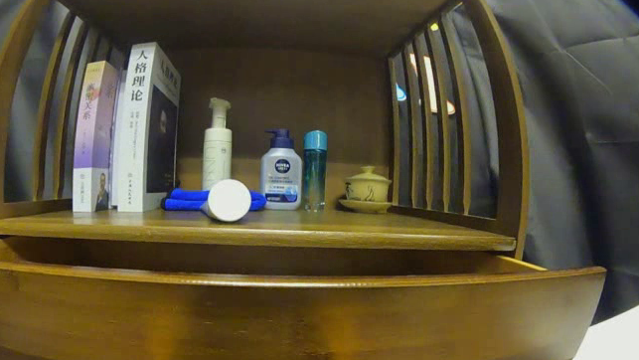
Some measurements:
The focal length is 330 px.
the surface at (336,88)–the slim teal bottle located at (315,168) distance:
23.4 cm
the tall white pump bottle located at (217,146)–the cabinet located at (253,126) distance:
13.9 cm
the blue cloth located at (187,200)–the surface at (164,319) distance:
30.7 cm
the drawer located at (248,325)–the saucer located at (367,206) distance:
40.9 cm
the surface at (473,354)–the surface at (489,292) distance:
4.3 cm
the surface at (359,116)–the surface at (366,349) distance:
56.2 cm
